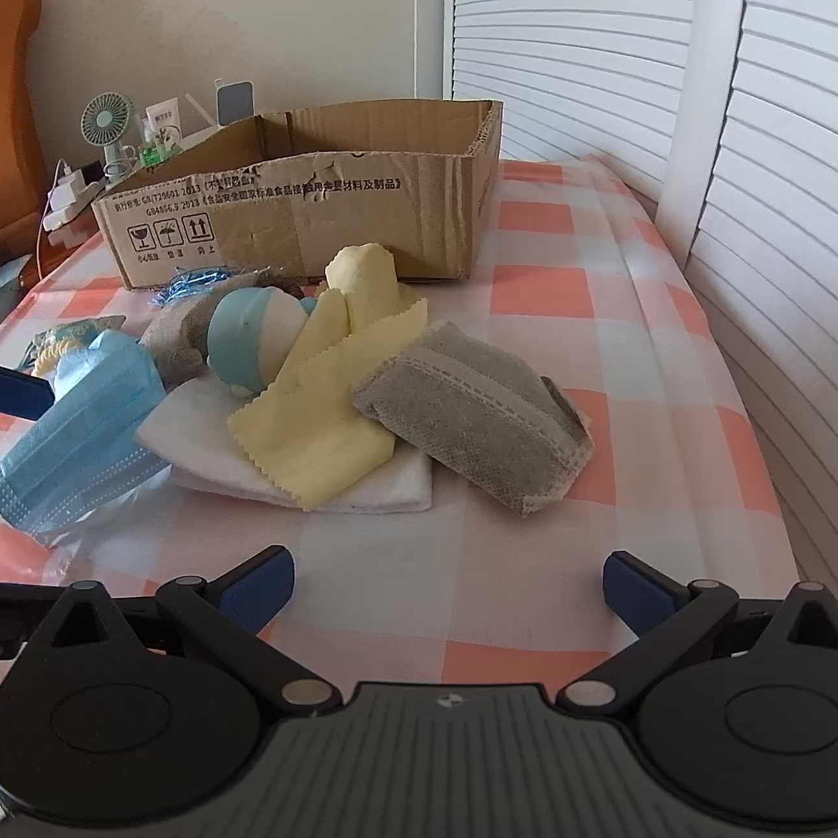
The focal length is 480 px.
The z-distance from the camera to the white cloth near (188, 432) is 16 cm.
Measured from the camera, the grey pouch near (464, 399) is 17 cm away.
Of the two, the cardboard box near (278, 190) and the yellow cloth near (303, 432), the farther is the cardboard box.
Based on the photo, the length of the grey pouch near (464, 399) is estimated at 8 cm.
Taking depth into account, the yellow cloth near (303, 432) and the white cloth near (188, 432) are 5 cm apart.
